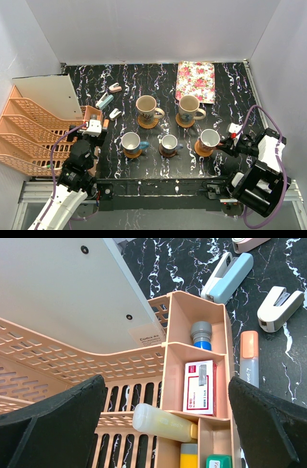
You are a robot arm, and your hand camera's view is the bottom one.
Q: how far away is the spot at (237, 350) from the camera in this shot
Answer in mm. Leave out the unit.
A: 287
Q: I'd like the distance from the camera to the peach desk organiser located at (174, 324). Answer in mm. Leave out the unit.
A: 266
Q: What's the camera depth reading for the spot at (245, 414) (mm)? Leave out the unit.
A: 115
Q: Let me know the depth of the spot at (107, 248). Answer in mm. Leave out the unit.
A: 204
